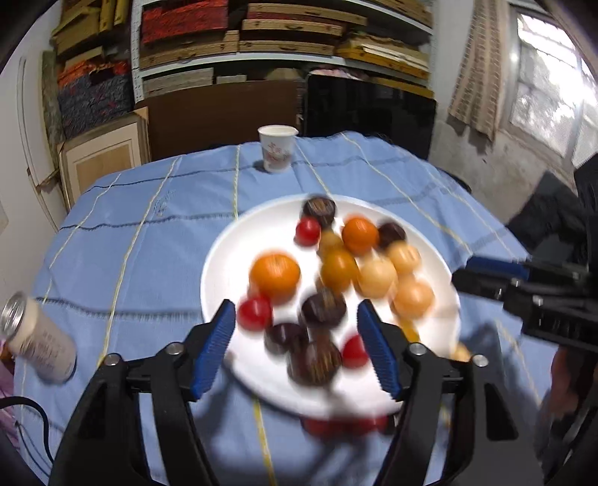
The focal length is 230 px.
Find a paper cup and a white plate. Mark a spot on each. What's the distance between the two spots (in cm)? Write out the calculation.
Paper cup: pixel (278, 148), depth ≈ 39.4 cm
White plate: pixel (231, 254), depth ≈ 23.4 cm
Difference in the image plane ≈ 19.0 cm
Depth difference = 39.4 − 23.4 = 16.0 cm
Total distance = √(difference in the image plane² + depth difference²) = √(19.0² + 16.0²) = 24.8 cm
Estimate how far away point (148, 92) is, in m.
0.84
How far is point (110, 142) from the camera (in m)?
0.83
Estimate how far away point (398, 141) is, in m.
1.34
